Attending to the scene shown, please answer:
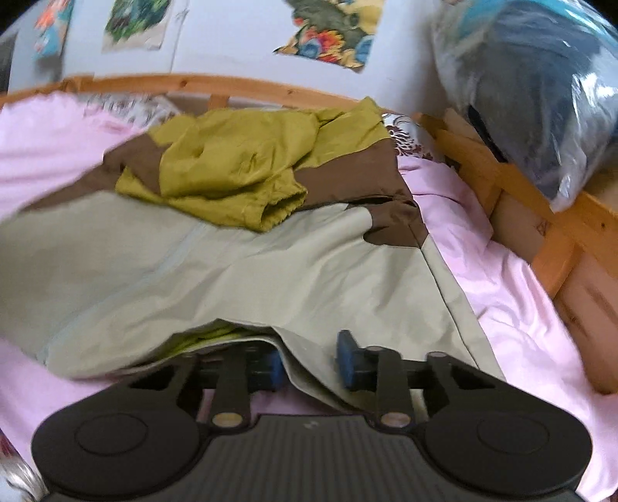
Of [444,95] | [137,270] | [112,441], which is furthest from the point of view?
[444,95]

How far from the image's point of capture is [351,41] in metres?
0.565

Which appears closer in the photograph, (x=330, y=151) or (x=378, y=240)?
(x=378, y=240)

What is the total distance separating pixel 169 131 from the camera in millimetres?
473

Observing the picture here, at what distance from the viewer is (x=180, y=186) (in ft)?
1.072

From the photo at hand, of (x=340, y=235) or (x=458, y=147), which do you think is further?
(x=458, y=147)

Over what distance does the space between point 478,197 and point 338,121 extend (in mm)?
275

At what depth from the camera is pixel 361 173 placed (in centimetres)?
39.1

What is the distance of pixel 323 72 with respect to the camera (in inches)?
24.23

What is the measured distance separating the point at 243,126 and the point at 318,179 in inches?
7.58

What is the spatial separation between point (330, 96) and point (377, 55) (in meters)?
0.194

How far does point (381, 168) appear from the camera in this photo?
39.1cm

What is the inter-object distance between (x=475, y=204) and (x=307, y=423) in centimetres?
44.0

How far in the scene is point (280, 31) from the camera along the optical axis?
0.551m

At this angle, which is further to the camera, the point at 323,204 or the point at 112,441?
the point at 323,204

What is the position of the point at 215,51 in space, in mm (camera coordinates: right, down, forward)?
(-263, -590, 576)

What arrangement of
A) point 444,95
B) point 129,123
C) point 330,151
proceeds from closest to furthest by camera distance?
point 330,151 → point 129,123 → point 444,95

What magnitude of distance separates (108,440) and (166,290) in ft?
0.607

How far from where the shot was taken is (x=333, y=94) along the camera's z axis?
0.602 m

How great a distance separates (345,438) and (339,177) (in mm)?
383

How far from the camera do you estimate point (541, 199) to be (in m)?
0.270

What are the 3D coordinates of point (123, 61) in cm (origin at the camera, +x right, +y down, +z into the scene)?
(-57.7, -63.6, 54.9)

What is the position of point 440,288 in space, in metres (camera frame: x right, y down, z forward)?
(0.081, 0.012, 0.169)
